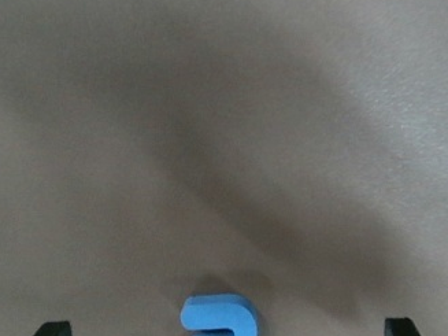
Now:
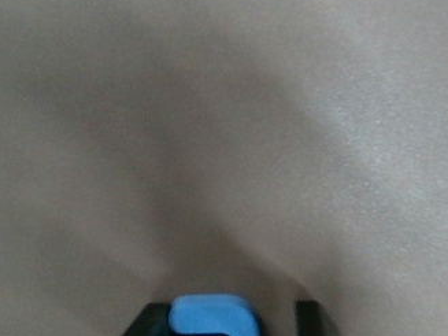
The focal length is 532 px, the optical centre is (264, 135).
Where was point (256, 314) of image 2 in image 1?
[257, 311]
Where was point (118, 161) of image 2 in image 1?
[131, 181]
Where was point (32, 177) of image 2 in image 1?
[59, 197]
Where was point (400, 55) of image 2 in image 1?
[377, 79]
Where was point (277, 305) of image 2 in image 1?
[275, 303]
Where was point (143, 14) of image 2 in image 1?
[147, 53]
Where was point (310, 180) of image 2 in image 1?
[300, 193]
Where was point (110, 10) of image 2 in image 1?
[118, 51]
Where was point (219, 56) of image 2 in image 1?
[215, 87]
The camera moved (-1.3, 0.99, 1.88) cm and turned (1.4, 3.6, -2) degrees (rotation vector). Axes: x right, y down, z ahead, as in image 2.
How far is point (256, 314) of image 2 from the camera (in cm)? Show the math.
Match in image 1: (257, 311)
Lens distortion: small
With the camera's turn undone = (257, 311) rotated by (-1.4, -3.6, 2) degrees = (217, 325)
Parallax in x = 217 - 256 = -39 px
Pixels from centre = 217 - 264 = -47 px
Depth = (focal length * move right - pixels from centre * move ahead) / parallax = (532 * (-1.3) - (-47) * 1.88) / (-39) = (-691.6 - (-88.36)) / (-39) = -603.24 / (-39) = 15.5 cm
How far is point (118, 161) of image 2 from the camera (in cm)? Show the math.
Match in image 1: (131, 181)
Lens distortion: small
With the camera's turn undone = (131, 181) rotated by (-1.4, -3.6, 2) degrees = (93, 190)
Parallax in y = 190 - 161 = 29 px
Pixels from centre = 190 - 135 = 55 px
Depth = (focal length * move down - pixels from centre * move ahead) / parallax = (532 * 0.99 - 55 * 1.88) / 29 = (526.68 - 103.4) / 29 = 423.28 / 29 = 14.6 cm
